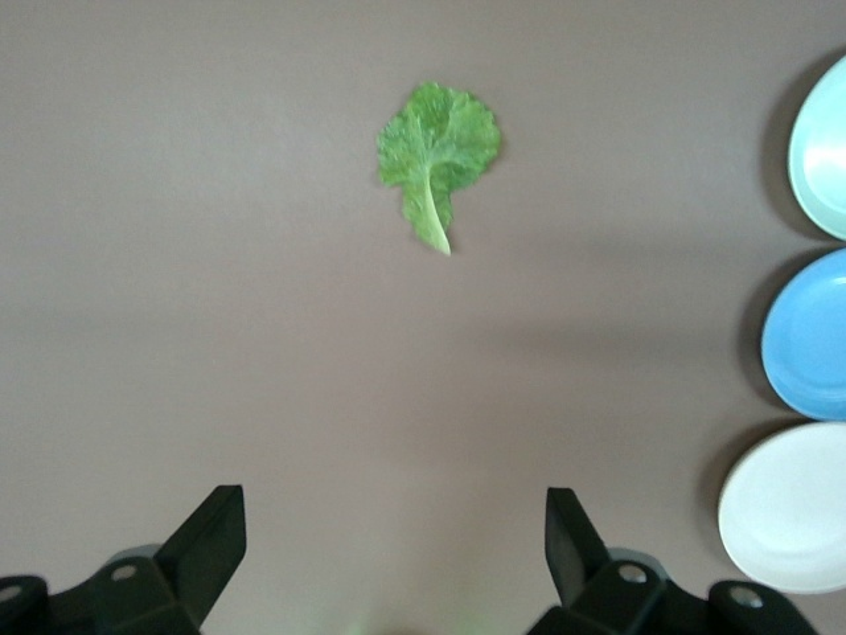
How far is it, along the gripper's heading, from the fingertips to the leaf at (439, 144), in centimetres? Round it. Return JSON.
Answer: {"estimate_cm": 38}
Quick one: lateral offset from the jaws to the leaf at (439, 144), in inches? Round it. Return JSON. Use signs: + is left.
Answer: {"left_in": -1}
